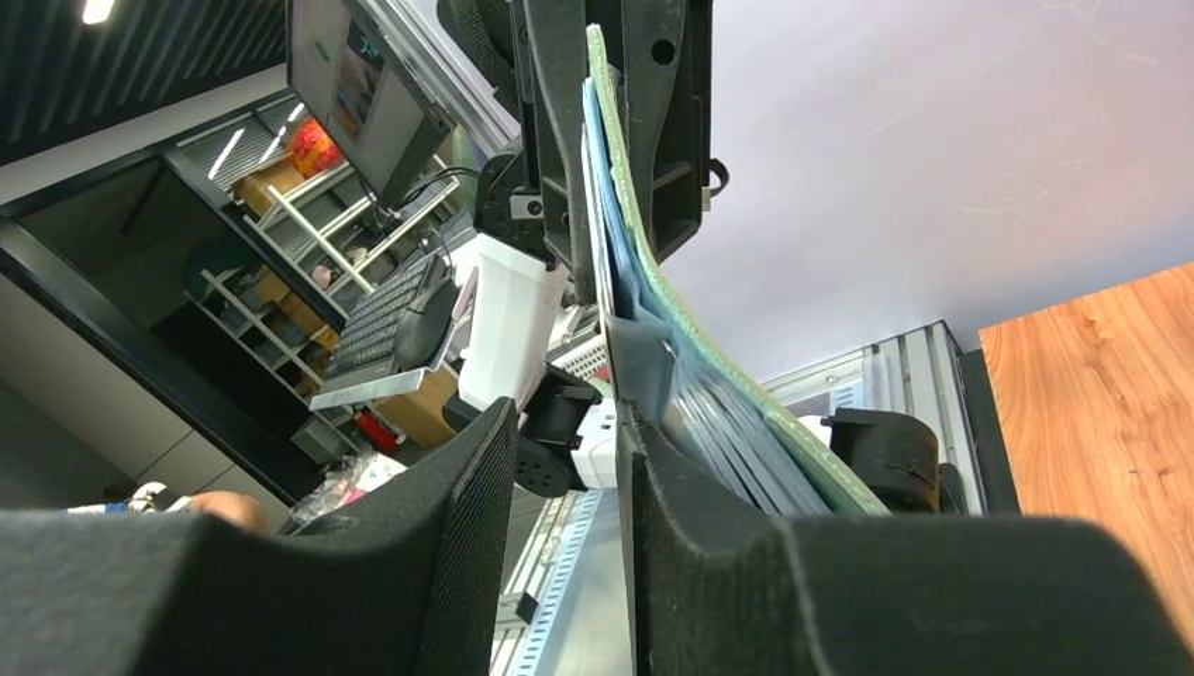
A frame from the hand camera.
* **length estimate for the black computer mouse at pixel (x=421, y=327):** 9.4 cm.
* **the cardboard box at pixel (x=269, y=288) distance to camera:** 417.1 cm.
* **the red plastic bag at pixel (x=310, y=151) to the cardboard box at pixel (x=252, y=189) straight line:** 45.1 cm.
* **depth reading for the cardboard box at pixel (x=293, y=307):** 423.8 cm.
